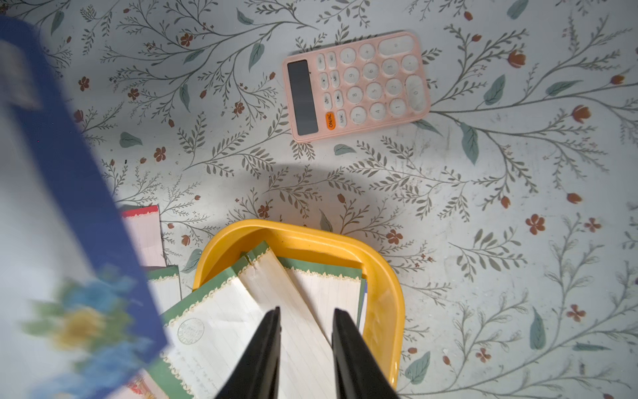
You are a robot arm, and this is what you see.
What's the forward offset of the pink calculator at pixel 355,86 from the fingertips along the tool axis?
18.7 cm.
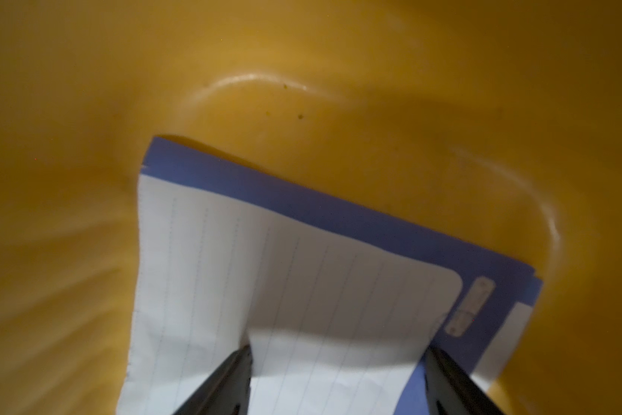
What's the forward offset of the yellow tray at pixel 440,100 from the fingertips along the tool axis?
1.6 cm.
